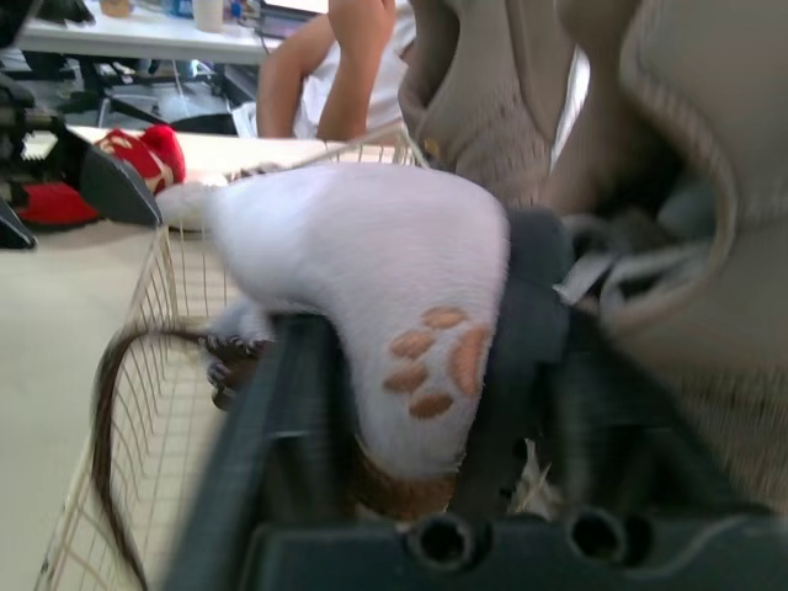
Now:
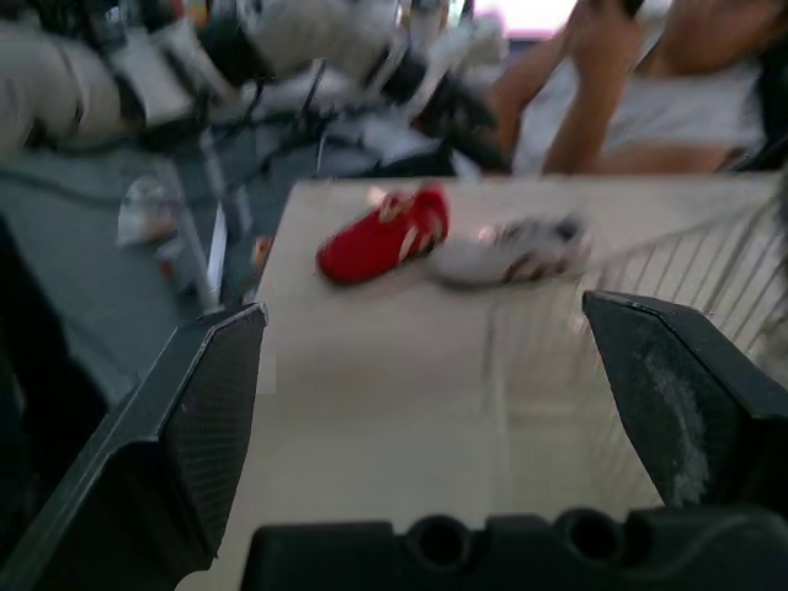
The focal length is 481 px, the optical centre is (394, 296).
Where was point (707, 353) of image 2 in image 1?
on the gripper
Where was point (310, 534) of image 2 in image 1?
on the gripper
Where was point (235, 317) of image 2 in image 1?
on the gripper
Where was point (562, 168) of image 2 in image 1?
[331, 134]
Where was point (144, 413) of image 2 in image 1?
on the gripper
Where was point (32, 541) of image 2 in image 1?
on the gripper
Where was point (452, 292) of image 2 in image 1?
[180, 240]
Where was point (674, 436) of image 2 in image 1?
on the gripper
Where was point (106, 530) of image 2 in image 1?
on the gripper
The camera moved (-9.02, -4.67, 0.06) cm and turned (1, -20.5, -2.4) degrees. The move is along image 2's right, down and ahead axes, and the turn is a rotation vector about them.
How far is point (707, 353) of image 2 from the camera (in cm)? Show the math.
Same point in image 1: it moves with the camera, so can't triangulate
Estimated depth ≈ 6.7 cm
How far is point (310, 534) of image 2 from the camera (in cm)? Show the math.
Same point in image 1: it moves with the camera, so can't triangulate
Estimated depth ≈ 4.9 cm
